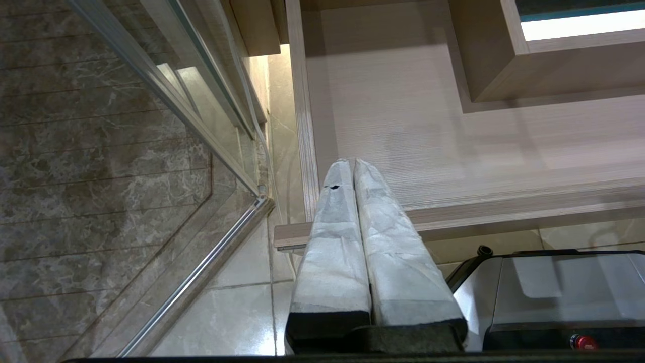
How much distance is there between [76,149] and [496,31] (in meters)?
0.79

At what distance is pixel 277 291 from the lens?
0.62 m

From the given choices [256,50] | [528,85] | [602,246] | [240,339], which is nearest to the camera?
[528,85]

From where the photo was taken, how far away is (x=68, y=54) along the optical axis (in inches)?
29.57

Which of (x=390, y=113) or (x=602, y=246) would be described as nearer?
(x=390, y=113)

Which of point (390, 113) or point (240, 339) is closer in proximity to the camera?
point (390, 113)

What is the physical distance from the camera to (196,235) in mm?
630

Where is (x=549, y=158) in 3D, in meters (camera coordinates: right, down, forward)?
(0.319, -0.040, 0.453)

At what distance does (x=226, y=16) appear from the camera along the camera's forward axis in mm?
433

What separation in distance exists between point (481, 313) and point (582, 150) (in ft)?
0.88

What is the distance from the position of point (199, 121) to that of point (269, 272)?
1.200ft

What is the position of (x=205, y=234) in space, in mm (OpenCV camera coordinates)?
(-220, 91, 629)

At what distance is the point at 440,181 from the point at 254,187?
341 mm

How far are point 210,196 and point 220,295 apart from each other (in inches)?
7.58

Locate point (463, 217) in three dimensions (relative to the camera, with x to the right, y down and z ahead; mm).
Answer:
(128, 28, 291)

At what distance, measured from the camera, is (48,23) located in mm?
769

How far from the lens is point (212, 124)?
41.0 cm

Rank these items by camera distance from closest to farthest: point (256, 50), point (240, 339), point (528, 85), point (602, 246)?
1. point (528, 85)
2. point (256, 50)
3. point (240, 339)
4. point (602, 246)

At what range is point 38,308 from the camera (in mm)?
604

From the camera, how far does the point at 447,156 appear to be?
45.3cm

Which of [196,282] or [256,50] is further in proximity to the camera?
[196,282]

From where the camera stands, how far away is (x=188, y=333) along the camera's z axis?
602 mm

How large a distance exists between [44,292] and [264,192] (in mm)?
442
